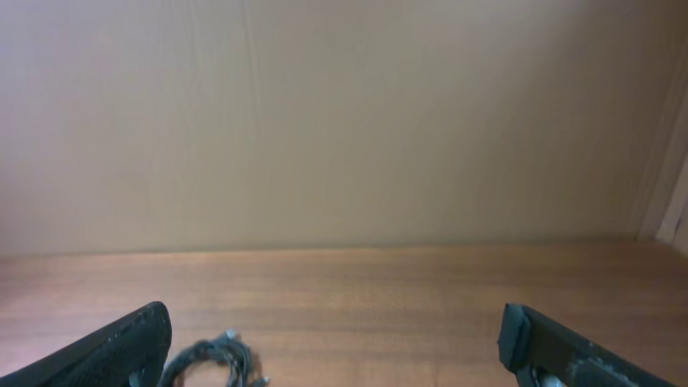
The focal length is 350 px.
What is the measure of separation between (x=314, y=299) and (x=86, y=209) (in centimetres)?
56.6

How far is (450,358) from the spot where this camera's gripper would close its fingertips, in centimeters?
44.6

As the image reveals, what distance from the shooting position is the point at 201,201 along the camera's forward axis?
2.425ft

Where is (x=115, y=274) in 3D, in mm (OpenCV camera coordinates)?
(-471, 171, 723)

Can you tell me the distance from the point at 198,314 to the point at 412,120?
1.657 feet

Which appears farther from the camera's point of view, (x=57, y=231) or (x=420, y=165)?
(x=57, y=231)

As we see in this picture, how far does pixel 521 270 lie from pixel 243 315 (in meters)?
0.495

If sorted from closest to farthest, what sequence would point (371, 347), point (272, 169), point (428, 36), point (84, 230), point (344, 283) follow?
point (371, 347)
point (428, 36)
point (344, 283)
point (272, 169)
point (84, 230)

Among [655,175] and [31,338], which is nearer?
[31,338]

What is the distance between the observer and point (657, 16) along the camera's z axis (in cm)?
53.8

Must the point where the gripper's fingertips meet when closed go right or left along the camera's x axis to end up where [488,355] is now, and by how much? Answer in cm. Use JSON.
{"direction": "right", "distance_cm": 20.1}

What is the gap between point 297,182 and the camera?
2.306 ft

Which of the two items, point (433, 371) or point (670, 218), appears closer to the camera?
point (433, 371)

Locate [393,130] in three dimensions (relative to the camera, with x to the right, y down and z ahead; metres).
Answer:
(0.099, -0.115, 0.645)

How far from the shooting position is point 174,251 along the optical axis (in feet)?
2.611

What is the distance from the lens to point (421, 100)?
61.7cm

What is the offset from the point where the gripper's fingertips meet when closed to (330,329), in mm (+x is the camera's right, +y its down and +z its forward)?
(-15, 176, 442)

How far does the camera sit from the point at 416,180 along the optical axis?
68.2 cm

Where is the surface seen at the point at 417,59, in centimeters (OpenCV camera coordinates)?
(13.1, -22.6, 58.9)

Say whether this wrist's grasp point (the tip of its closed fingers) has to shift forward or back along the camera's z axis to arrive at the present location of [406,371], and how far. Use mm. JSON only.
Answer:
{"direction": "forward", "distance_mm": 362}

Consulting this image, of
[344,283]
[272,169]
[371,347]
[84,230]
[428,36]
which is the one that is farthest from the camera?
[84,230]

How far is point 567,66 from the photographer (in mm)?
576

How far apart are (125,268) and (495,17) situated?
860 mm

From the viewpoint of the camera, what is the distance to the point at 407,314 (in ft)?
1.810

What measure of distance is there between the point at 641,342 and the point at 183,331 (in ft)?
2.180

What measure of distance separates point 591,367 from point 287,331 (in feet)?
1.726

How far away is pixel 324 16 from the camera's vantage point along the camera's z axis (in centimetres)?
57.3
